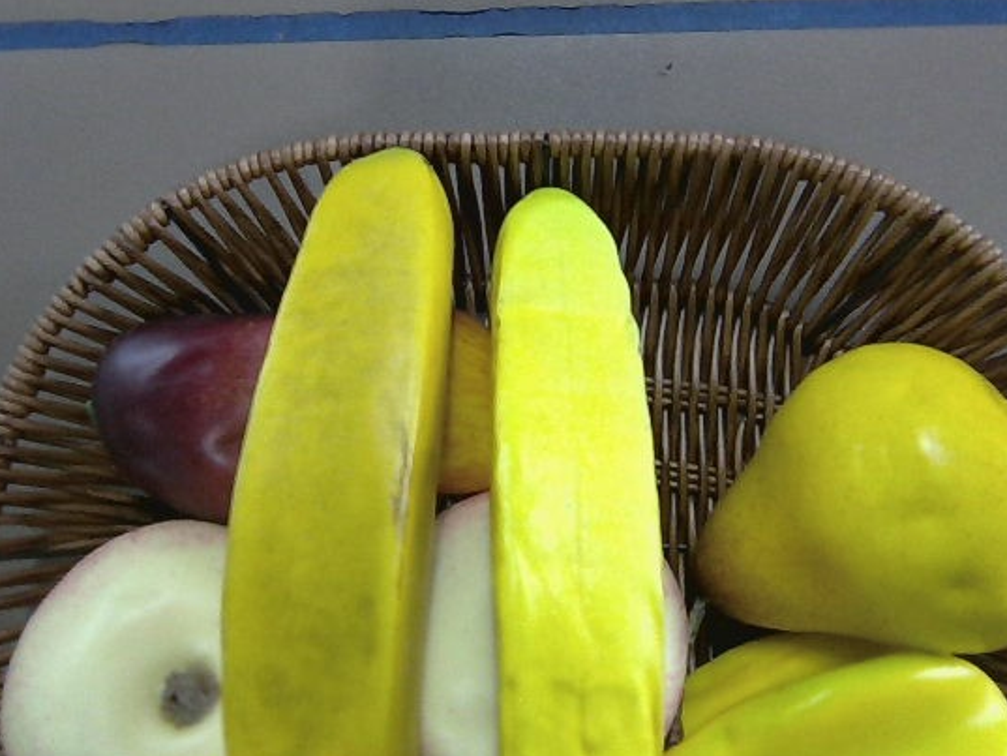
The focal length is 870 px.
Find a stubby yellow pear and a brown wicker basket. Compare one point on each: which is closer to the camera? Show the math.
Stubby yellow pear: pixel (902, 509), depth ~ 19.1 cm
Brown wicker basket: pixel (773, 257), depth ~ 25.4 cm
Compare the depths: 19.1 < 25.4
Closer to the camera: stubby yellow pear
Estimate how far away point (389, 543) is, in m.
0.17
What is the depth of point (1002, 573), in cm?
18.7
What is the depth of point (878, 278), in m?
0.24
